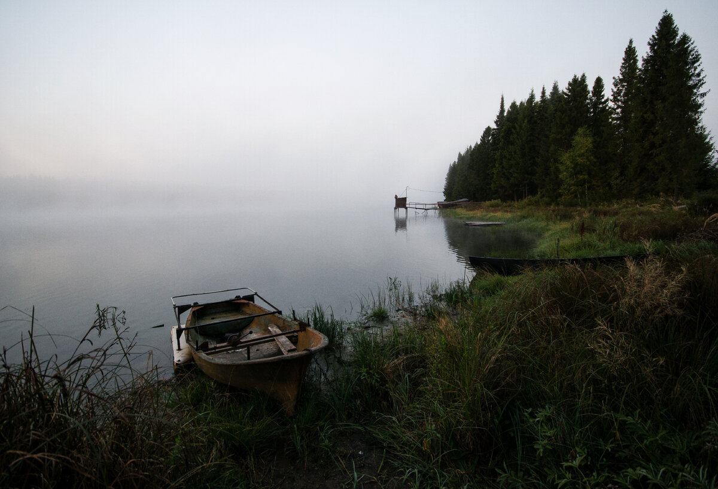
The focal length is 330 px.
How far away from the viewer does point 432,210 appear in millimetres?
76688

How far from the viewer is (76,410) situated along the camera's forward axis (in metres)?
2.15

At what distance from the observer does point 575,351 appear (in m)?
3.17

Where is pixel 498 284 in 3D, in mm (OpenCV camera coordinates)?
(3663, 1035, 8664)

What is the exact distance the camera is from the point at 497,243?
20891 mm

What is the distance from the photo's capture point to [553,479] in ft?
7.54

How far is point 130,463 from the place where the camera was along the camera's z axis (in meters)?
1.94

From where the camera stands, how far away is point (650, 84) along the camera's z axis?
2805 cm

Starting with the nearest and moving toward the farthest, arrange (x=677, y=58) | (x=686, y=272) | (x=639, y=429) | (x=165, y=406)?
(x=639, y=429) → (x=165, y=406) → (x=686, y=272) → (x=677, y=58)

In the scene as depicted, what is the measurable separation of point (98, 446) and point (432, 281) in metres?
10.3

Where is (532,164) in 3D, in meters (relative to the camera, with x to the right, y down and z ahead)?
(23.70, -10.93, 45.06)

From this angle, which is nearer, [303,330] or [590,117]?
[303,330]

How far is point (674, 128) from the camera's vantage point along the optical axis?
26.2 metres

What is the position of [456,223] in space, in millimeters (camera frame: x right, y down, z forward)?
(11564, -2476, 39062)

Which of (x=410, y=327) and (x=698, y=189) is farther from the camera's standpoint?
(x=698, y=189)

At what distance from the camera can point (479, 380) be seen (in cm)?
292

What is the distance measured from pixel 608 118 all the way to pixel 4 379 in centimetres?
4893

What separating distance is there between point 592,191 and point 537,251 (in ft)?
87.1

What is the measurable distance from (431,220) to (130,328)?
44.6 metres

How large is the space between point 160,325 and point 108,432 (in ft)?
26.1

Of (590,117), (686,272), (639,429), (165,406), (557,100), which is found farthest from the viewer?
(557,100)

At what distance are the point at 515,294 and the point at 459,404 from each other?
2448mm

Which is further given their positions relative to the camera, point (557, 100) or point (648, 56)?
point (557, 100)
